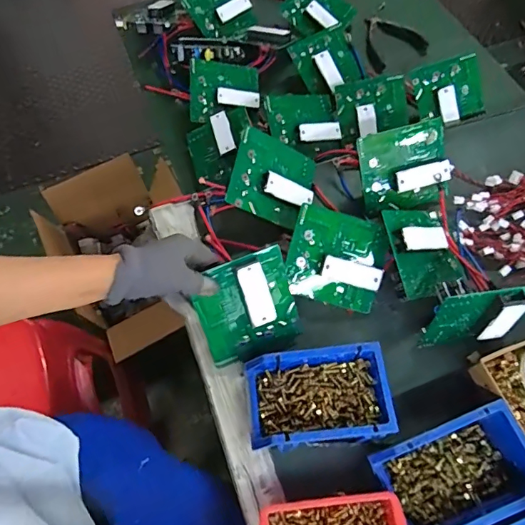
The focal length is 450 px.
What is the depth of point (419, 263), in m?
0.587
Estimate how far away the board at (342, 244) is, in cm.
59.8
